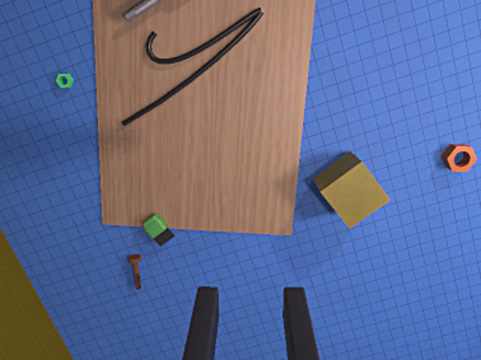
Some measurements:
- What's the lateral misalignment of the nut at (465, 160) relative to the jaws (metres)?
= 0.217 right
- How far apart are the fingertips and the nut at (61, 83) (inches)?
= 13.1
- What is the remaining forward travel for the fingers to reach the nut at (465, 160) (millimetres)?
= 268
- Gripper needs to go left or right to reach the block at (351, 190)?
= right
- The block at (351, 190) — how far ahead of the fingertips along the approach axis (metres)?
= 0.230
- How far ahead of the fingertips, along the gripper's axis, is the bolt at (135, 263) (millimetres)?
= 259
